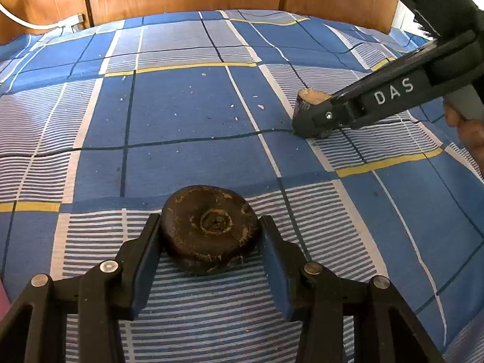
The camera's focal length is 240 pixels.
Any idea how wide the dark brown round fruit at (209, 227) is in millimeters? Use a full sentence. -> In reality, the dark brown round fruit at (209, 227) is 42 mm wide.
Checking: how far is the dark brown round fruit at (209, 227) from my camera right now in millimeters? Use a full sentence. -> The z-distance from the camera to the dark brown round fruit at (209, 227) is 101 mm.
